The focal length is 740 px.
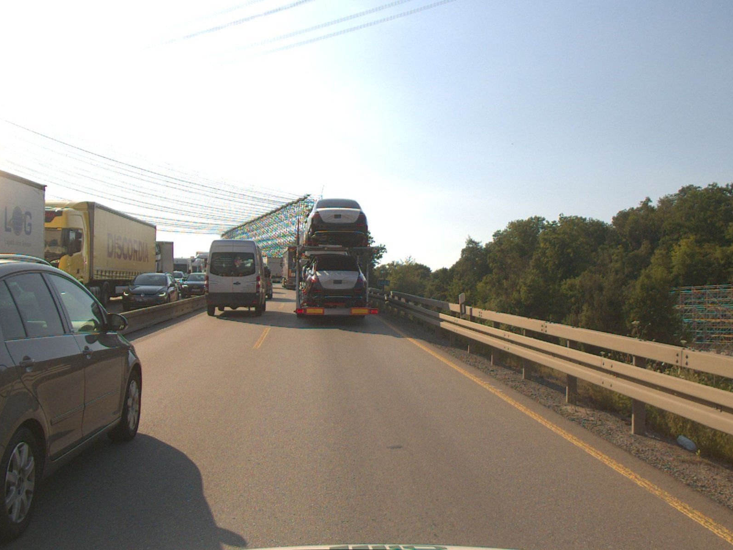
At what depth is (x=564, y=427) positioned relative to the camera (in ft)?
25.3

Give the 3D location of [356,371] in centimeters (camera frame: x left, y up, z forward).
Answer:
(17, -149, 1195)

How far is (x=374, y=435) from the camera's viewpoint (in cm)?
718

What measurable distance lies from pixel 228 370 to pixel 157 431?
485cm

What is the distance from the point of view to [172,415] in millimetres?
7956

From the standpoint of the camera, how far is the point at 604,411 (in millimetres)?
9073

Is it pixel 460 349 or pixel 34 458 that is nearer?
pixel 34 458

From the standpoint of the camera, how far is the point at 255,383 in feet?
34.0

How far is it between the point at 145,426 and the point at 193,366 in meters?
4.83

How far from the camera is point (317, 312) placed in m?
22.2

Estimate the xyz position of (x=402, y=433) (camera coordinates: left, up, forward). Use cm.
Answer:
(-35, -149, 735)

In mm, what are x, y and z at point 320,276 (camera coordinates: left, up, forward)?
(1383, -38, 21870)

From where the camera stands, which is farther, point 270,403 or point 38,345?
point 270,403

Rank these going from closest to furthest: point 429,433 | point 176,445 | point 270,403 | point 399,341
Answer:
1. point 176,445
2. point 429,433
3. point 270,403
4. point 399,341

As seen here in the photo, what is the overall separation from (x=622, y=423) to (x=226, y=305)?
18.7 metres

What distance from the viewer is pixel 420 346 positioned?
16479 mm

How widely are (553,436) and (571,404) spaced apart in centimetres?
255

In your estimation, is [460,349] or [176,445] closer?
[176,445]

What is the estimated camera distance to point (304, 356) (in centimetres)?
1411

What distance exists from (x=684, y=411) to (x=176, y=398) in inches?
225

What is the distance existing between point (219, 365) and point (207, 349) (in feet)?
8.55

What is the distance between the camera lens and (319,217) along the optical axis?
21.9 meters

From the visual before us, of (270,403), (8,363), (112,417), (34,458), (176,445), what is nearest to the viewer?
(8,363)
